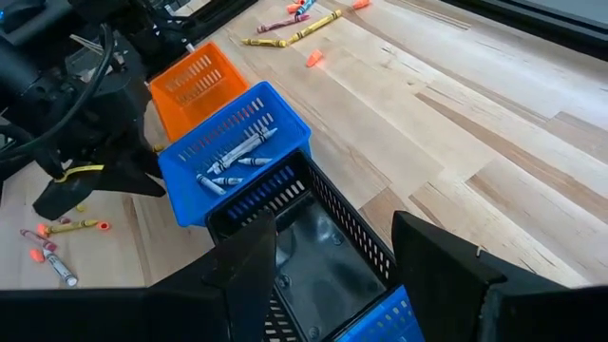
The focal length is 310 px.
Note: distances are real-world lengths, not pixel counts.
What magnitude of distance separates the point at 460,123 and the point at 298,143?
6.56 inches

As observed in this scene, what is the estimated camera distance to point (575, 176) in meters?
0.252

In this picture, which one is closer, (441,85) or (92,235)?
(441,85)

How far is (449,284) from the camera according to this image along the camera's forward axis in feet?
0.231

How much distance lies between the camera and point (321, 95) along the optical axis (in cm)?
39.8

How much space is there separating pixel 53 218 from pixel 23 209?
31.8 cm

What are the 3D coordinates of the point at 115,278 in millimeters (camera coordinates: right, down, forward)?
(-225, 124, 353)

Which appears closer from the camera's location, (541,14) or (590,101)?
(590,101)

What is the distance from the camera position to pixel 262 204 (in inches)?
12.41

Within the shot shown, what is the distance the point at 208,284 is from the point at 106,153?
303mm

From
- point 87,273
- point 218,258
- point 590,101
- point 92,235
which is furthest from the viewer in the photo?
point 92,235

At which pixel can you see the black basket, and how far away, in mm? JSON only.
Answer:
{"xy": [323, 256], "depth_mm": 286}

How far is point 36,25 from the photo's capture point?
762 millimetres

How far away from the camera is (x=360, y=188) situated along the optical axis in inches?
12.26

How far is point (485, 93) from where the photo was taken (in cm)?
32.0

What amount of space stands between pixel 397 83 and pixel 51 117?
1.161 ft

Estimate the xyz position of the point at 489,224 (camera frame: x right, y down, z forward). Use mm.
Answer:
(149, 45, 255)

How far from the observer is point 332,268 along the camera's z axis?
27.7 centimetres
